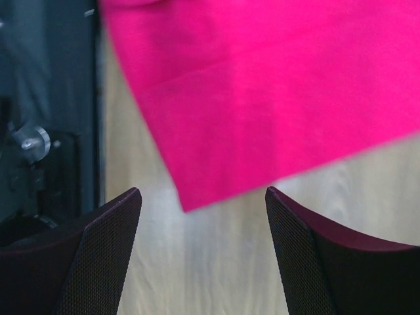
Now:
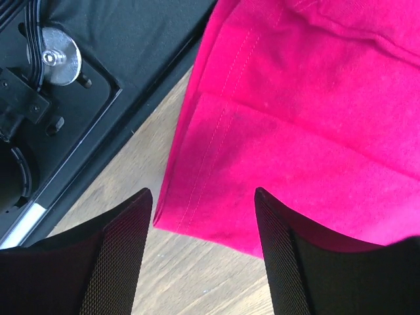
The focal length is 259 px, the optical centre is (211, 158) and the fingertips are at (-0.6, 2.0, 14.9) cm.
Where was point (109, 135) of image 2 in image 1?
[94, 170]
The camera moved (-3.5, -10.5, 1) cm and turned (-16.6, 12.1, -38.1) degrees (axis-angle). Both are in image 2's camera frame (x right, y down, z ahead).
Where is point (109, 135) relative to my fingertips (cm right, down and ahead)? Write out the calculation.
Same point in image 1: (94, 170)
Lens distortion: small
With the camera's turn undone = (94, 170) rotated by (16.6, -12.1, 38.1) degrees = (61, -17)
Parallax in y = -17 - 135 = -152 px
Pixels from centre = -17 - 158 = -175 px
Depth = (focal length · move down - pixels from centre · move ahead) / parallax = (259 · (-10.5) - (-175) · 1) / (-152) = (-2719.5 - (-175)) / (-152) = -2544.5 / (-152) = 16.7 cm
Right of the camera = (x - centre x) · depth / focal length = (109 - 211) · 16.7 / 259 = -6.6 cm
Down from the camera = (y - centre y) · depth / focal length = (135 - 158) · 16.7 / 259 = -1.5 cm
From the fingertips = (right, down, depth) - fingertips = (-6.6, -1.5, 16.7) - (-0.6, 2.0, 14.9) = (-6.0, -3.5, 1.8) cm
Is that point where the fingertips would close? no
